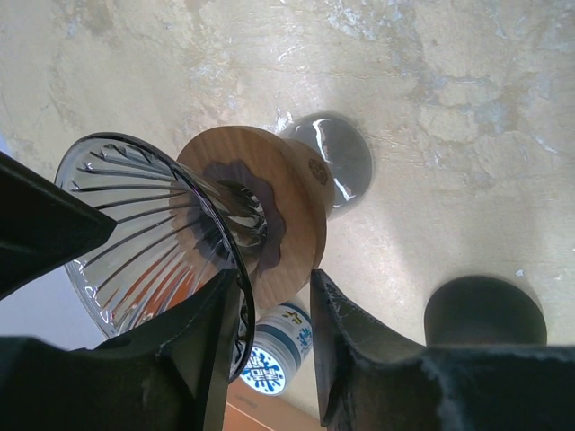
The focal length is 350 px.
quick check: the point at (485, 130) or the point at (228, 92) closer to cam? The point at (485, 130) is nearer.
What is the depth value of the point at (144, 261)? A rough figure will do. The point at (144, 261) sits about 0.19 m away.
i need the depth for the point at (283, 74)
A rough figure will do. Close to 0.30 m.
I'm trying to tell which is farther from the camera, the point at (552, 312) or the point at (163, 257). The point at (552, 312) is deeper.
